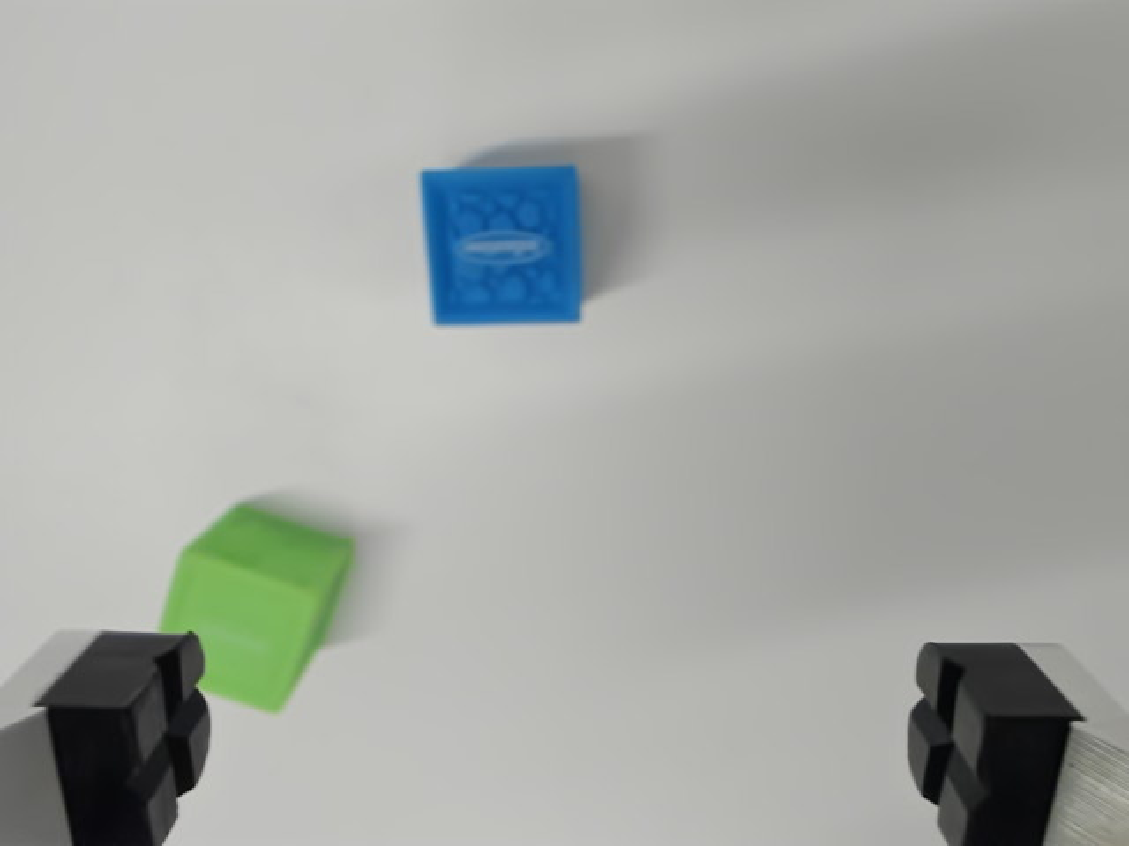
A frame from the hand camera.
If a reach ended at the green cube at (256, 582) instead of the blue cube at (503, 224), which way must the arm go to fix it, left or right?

right

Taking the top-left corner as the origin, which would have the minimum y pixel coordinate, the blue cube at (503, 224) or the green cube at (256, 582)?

the blue cube

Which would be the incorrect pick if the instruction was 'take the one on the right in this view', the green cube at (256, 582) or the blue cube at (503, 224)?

the green cube

